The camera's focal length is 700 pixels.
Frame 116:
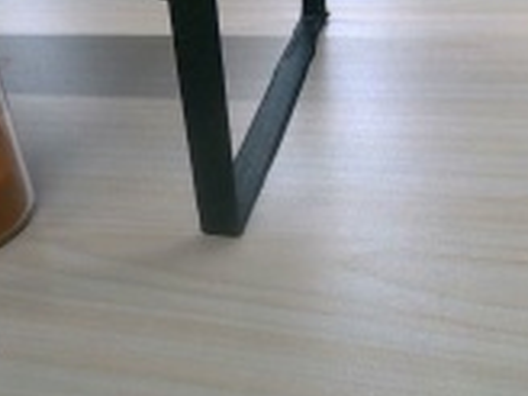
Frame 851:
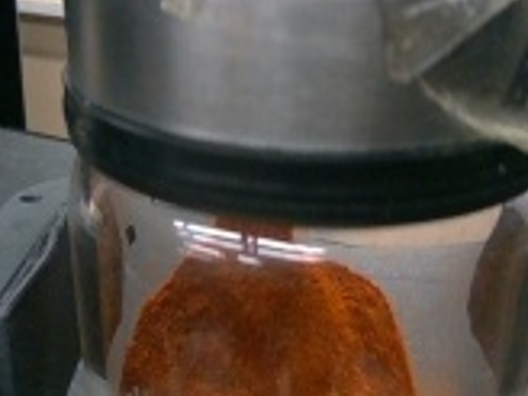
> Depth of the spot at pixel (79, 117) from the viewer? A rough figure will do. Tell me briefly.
7 cm from the camera.
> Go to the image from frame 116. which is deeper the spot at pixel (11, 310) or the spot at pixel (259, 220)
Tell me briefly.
The spot at pixel (259, 220) is the farther one.
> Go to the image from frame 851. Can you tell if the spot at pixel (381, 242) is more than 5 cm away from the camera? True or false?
True.
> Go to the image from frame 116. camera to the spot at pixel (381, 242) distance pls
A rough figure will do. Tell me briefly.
Maybe 19 cm.
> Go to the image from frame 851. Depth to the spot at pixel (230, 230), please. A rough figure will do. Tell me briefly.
I'd say 6 cm.
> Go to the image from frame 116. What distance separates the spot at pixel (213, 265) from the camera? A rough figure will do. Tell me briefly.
It's roughly 18 cm from the lens.
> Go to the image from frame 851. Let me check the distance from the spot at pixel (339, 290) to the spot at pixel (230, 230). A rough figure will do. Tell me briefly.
Straight line: 1 cm.
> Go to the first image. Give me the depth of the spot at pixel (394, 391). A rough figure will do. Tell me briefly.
About 15 cm from the camera.
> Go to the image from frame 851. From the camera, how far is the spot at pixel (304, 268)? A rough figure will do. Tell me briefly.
It's about 6 cm away.
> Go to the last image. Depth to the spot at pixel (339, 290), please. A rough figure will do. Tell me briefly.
Roughly 6 cm.
